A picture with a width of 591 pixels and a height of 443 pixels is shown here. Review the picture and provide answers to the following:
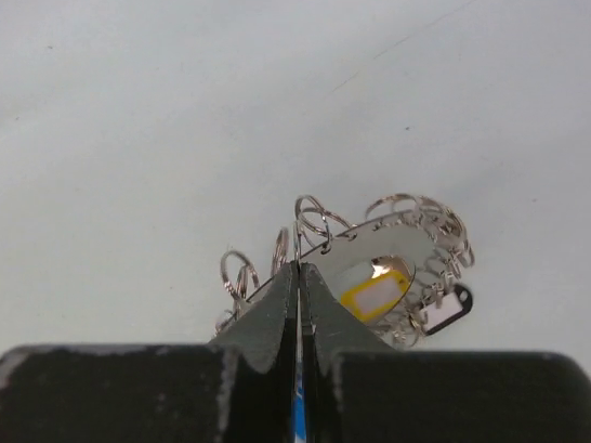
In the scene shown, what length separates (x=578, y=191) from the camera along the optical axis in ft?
1.051

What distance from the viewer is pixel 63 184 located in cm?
28.2

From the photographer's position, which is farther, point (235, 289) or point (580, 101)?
point (580, 101)

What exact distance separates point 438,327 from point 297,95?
194 mm

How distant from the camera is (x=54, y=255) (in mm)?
272

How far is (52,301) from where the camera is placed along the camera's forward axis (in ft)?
0.871

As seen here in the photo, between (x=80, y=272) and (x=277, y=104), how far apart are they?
17.6 cm

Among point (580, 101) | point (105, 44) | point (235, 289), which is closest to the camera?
point (235, 289)

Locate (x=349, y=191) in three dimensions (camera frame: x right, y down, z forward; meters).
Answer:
(0.038, -0.022, 0.303)

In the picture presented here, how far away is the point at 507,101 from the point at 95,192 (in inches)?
12.38

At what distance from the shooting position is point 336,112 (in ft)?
1.034

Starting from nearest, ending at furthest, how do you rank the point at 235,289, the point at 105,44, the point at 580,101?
the point at 235,289 < the point at 105,44 < the point at 580,101

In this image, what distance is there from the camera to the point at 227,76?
0.312 metres

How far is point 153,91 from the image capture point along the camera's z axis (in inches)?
11.95

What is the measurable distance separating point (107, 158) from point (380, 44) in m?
0.221

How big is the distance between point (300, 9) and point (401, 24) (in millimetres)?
82

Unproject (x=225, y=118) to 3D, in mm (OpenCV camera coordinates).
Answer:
(-50, -74, 305)

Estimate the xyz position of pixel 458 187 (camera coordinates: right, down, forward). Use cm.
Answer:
(12.1, -2.5, 31.2)

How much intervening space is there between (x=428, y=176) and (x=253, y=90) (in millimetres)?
143

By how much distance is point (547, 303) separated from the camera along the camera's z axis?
0.299m

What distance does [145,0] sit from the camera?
318mm

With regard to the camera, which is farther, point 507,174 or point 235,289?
point 507,174

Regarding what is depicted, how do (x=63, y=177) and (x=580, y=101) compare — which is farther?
(x=580, y=101)
